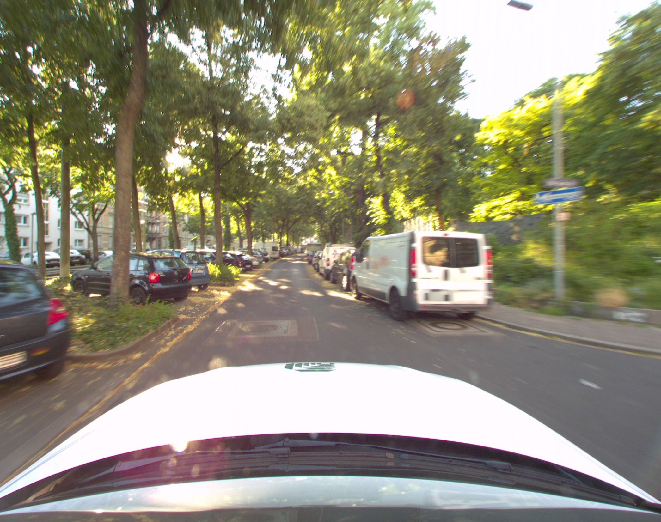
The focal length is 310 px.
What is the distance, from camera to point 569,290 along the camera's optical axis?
757 cm

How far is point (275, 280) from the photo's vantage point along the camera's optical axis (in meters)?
16.7

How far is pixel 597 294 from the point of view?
7130mm

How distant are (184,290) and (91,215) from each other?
1204 inches

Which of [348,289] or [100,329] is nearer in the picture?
[100,329]

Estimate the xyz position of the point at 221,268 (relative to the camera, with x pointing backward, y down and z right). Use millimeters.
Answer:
(-14495, 361, -5315)

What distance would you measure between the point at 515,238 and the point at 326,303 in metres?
16.6

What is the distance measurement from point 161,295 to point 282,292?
468 cm

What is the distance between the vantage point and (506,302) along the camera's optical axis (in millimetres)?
8763

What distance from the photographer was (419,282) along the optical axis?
642 cm

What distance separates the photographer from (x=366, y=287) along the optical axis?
8793 millimetres

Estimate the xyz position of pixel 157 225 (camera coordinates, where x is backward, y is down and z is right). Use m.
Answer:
(-69.00, -8.22, -41.02)

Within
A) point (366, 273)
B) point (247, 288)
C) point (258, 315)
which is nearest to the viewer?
point (258, 315)

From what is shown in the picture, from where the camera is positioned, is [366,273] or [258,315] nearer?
[258,315]

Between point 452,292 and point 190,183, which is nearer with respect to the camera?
point 452,292

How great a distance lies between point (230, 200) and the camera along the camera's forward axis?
936 inches

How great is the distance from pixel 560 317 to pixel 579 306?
0.50 metres

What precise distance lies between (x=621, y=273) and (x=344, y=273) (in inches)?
296

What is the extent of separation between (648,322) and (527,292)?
2.21 metres

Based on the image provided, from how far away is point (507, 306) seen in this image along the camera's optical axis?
27.9 ft

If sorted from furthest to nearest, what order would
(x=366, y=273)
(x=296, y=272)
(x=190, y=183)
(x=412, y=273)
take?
(x=296, y=272) → (x=190, y=183) → (x=366, y=273) → (x=412, y=273)

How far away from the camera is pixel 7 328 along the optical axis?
9.31ft

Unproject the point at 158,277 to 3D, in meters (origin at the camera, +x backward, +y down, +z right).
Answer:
(-7.91, 0.45, -4.65)
